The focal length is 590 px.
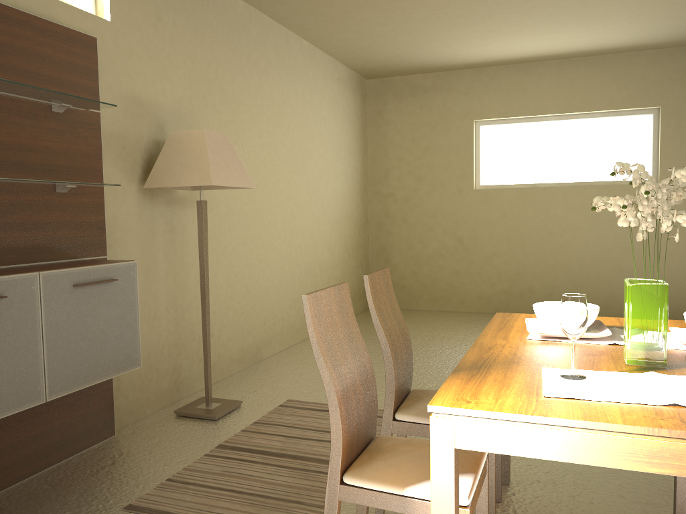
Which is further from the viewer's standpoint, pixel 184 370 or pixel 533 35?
pixel 533 35

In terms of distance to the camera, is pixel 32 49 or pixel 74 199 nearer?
pixel 32 49

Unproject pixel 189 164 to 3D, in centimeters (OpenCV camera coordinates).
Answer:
(-91, -55, 353)

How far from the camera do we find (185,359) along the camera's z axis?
413cm

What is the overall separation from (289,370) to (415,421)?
2636 millimetres

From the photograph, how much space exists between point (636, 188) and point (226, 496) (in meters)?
5.83

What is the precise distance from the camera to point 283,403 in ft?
13.0

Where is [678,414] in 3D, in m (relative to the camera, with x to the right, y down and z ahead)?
(0.76, 0.36, 1.35)

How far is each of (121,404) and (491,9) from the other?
14.0ft

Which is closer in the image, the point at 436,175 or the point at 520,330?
the point at 520,330

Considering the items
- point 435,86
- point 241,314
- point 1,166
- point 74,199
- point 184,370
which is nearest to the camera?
point 1,166

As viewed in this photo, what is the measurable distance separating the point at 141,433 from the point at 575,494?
2362 millimetres

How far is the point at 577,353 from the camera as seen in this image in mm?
1948

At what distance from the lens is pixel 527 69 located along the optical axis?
6.99m

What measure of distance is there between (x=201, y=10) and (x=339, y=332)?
3.23m

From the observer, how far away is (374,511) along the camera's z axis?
251 centimetres

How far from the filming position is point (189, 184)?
3494mm

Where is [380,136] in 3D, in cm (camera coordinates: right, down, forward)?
(48, -156, 769)

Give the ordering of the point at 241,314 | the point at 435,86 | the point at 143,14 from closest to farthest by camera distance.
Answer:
the point at 143,14
the point at 241,314
the point at 435,86

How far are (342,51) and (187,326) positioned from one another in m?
3.64

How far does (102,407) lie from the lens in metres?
3.35

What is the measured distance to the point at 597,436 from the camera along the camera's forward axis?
1.32 meters

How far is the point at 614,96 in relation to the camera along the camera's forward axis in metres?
6.67
